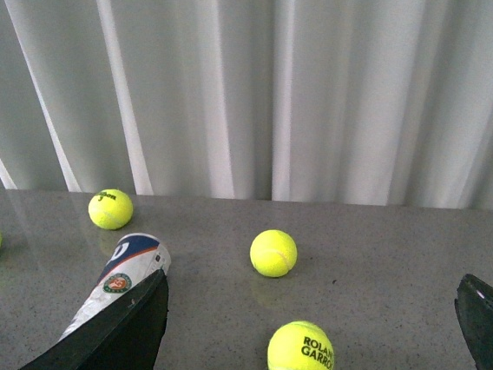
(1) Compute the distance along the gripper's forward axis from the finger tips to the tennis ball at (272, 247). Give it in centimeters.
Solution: 31 centimeters
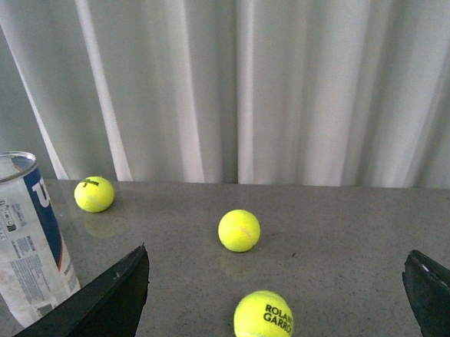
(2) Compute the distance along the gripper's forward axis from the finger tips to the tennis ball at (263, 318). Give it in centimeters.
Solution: 14 centimeters
